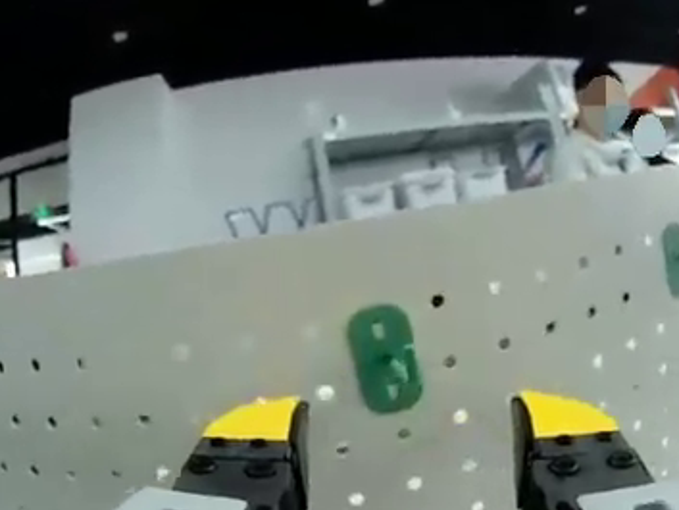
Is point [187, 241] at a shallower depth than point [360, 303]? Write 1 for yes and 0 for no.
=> 0
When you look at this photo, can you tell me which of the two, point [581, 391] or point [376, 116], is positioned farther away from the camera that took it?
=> Point [376, 116].
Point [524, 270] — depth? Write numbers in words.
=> Seventeen centimetres.
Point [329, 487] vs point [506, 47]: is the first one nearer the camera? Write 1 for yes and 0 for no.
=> 1
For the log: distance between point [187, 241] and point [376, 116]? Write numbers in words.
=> One hundred fifty-three centimetres.
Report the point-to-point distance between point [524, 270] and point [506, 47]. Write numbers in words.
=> Three hundred twenty-seven centimetres.
